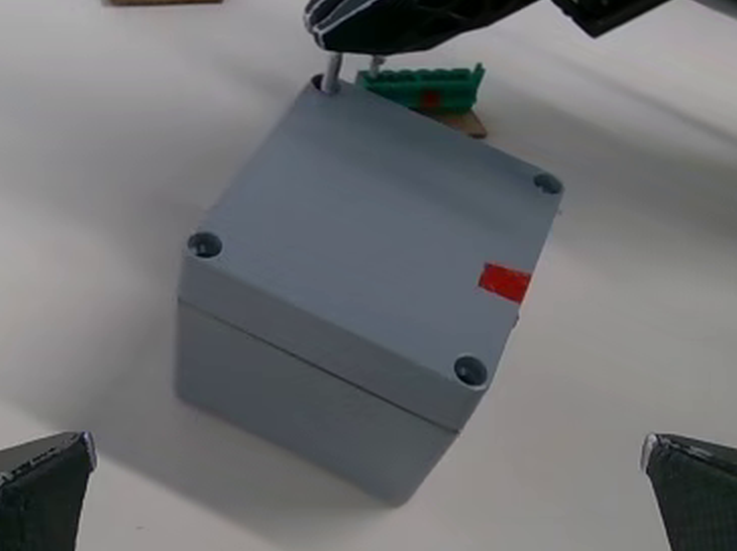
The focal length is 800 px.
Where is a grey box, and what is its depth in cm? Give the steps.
Pixel: (350, 285)
Endpoints: (212, 211), (502, 354)
Size in pixels = sqrt((502 - 212)^2 + (354 - 211)^2) = 323 px
Physical size: about 6.9 cm
Distance from the camera = focal length * physical size / size in pixels = 800 * 6.9 / 323 = 17.1 cm
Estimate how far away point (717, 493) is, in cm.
8.5
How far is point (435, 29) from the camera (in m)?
0.201
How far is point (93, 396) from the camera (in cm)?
21.3
